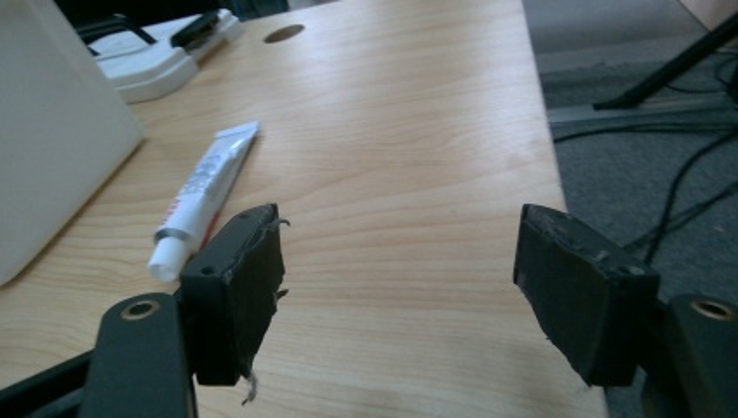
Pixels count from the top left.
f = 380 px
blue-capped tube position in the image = not in this picture
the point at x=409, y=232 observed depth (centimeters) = 16.6
